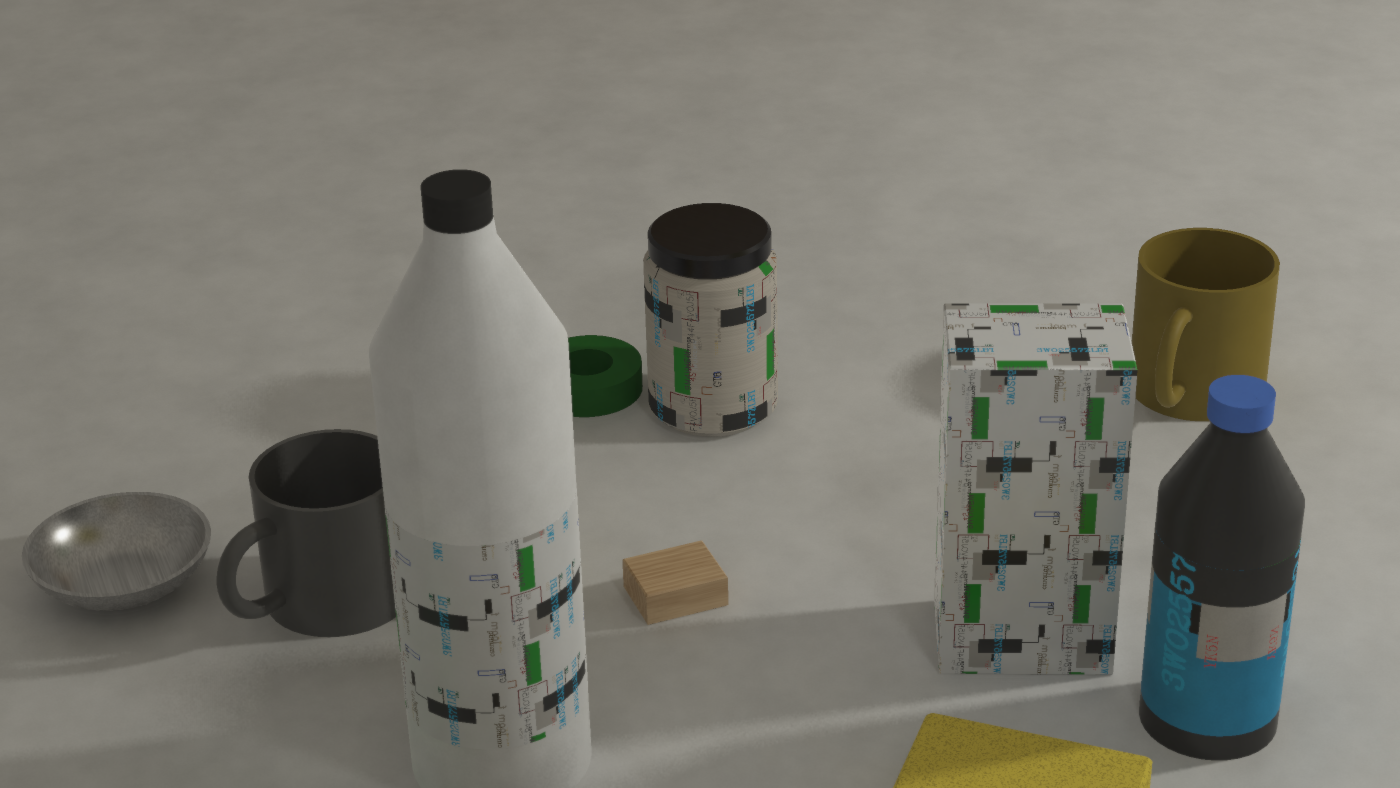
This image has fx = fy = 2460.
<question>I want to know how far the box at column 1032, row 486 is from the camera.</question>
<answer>~1.20 m</answer>
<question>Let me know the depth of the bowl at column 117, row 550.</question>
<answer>~1.36 m</answer>
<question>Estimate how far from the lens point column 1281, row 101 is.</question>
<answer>~1.85 m</answer>
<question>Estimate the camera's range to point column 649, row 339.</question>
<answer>~1.45 m</answer>
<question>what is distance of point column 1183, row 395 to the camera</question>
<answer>~1.45 m</answer>
